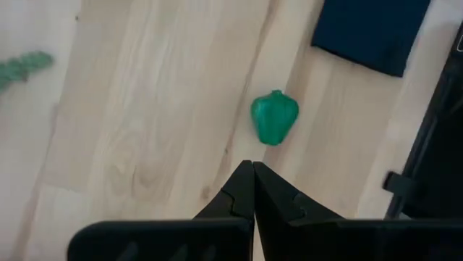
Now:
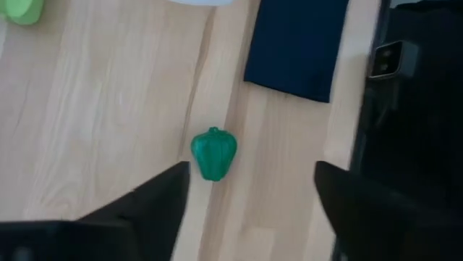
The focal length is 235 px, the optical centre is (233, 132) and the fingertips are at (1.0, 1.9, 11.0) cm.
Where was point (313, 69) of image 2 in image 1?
[390, 38]
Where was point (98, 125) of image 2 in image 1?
[162, 79]
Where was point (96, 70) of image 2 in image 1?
[164, 24]
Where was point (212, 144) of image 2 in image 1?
[275, 107]
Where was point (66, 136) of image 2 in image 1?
[133, 87]
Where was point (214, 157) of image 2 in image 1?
[276, 120]
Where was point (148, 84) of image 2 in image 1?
[212, 42]
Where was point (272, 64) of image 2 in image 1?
[344, 28]
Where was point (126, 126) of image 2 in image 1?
[187, 82]
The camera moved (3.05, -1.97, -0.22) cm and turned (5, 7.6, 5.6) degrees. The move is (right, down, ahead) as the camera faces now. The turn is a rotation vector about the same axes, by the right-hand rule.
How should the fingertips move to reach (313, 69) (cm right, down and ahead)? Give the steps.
In image 1: (390, 38)
Lens distortion: small
Without the rotation = (390, 38) rotated by (-5, -7.6, -5.6) degrees = (337, 55)
Parallax in x = 337 − 313 = 24 px
Pixels from centre = 337 − 233 = 104 px
Depth = (focal length × move right − pixels from centre × move ahead) ÷ parallax = (235 × 3.05 − 104 × (-0.22)) ÷ 24 = (716.75 − (-22.88)) ÷ 24 = 739.63 ÷ 24 = 30.8 cm
Right of the camera = (x − centre x) × depth ÷ focal length = (313 − 233) × 30.8 ÷ 235 = 10.5 cm
Down from the camera = (y − centre y) × depth ÷ focal length = (69 − 132) × 30.8 ÷ 235 = -8.3 cm
From the fingertips = (right, down, depth) − fingertips = (10.5, -8.3, 30.8) − (1.0, 1.9, 11.0) = (9.5, -10.2, 19.8) cm
Between the fingers? no
